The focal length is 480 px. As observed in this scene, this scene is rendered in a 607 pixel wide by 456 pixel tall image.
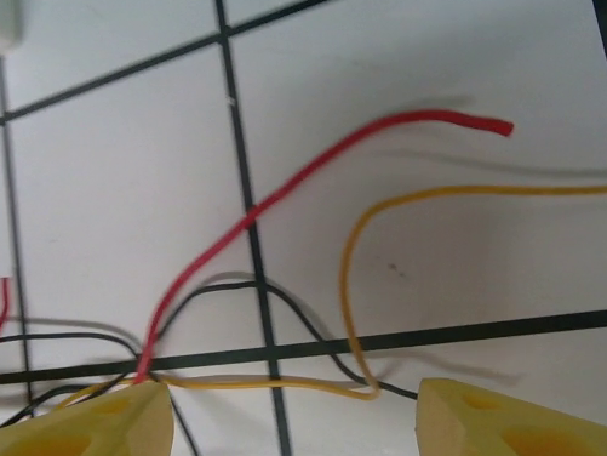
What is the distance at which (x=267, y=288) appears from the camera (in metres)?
0.142

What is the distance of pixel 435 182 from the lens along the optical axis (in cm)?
12.7

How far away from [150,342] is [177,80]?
86 millimetres

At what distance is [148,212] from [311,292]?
0.205 ft

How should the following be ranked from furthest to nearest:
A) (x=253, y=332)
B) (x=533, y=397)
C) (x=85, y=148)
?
(x=85, y=148) → (x=253, y=332) → (x=533, y=397)

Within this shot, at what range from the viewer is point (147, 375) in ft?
0.500

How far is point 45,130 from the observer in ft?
0.575

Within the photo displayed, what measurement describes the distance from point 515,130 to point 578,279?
1.54 inches

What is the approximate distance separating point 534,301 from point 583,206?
25 mm

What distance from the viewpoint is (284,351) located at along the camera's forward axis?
5.48 inches

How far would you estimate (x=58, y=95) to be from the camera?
0.570ft

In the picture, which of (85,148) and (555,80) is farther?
(85,148)

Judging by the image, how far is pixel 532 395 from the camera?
117mm

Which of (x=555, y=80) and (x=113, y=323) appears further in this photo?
(x=113, y=323)

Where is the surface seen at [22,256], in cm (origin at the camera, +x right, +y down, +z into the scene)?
(-10.7, 1.1, 17.6)

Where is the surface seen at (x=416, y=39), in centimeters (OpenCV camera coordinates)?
(3.1, -5.1, 13.1)

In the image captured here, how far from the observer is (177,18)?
157 millimetres

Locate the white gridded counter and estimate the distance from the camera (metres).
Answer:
(441, 30), 0.129 metres
